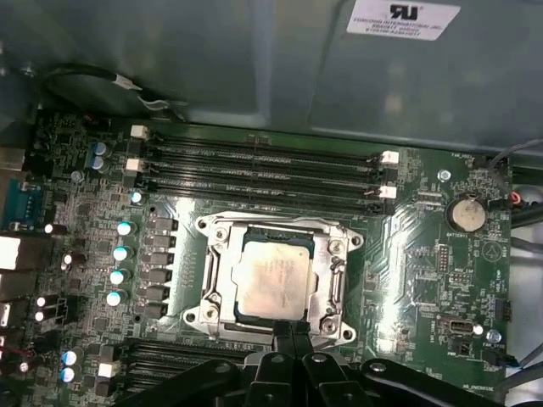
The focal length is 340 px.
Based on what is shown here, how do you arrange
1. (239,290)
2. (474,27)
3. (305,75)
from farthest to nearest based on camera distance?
1. (239,290)
2. (305,75)
3. (474,27)

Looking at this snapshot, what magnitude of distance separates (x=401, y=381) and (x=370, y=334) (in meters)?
0.10

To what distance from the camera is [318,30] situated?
11.3cm

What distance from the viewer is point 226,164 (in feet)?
0.68

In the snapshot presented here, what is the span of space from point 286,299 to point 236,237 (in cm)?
4.6

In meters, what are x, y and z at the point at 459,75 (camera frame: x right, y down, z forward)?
(0.074, -0.051, 0.129)

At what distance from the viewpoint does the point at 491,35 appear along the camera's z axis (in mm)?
105

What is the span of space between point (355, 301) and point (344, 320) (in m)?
0.01

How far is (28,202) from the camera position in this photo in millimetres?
201

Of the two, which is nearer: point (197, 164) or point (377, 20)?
point (377, 20)

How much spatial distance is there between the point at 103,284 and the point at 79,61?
0.12 meters

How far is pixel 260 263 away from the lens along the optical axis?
0.20 m

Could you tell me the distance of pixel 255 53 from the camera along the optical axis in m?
0.13

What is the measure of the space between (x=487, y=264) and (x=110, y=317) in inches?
9.06

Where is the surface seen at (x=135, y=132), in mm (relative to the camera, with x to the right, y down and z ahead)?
(-77, -43, 194)

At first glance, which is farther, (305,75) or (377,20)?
(305,75)

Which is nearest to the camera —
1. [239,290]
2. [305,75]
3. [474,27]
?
[474,27]

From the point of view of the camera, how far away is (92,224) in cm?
20.6

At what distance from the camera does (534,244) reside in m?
0.22

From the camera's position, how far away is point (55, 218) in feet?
0.68

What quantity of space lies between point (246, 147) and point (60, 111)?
4.80 inches

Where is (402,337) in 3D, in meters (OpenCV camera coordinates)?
(0.079, 0.078, 0.199)

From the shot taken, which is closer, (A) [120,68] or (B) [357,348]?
(A) [120,68]
